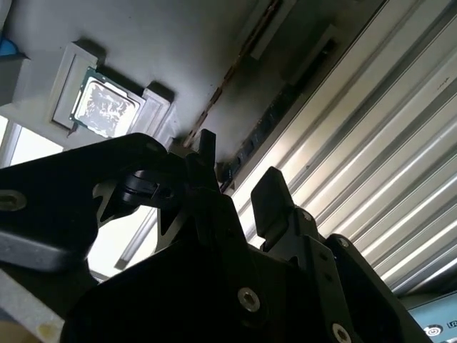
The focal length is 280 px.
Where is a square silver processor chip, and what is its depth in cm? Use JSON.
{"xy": [108, 108], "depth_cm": 17.3}
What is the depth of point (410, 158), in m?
0.212
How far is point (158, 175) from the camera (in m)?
0.099
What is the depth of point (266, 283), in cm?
7.7
